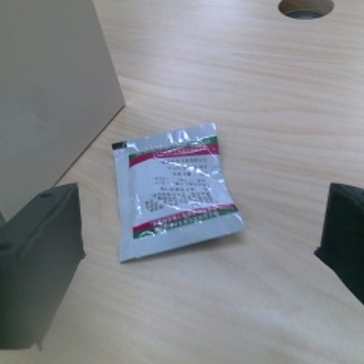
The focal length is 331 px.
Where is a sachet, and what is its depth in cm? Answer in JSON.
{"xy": [175, 188], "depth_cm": 19.5}
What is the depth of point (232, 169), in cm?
20.8
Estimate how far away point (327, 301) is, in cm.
15.5
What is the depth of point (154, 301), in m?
0.17
